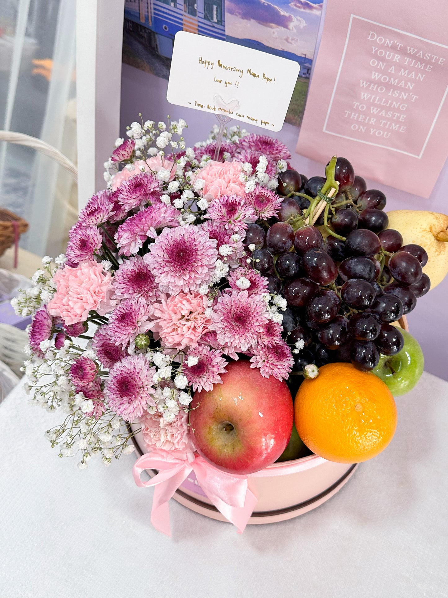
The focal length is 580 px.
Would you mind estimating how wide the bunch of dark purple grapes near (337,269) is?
0.163 metres
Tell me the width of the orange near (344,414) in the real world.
0.074 metres
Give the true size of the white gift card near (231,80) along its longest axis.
0.100 metres
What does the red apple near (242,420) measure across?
0.074 metres
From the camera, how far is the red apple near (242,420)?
0.402 metres
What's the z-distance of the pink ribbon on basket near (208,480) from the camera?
0.441 metres
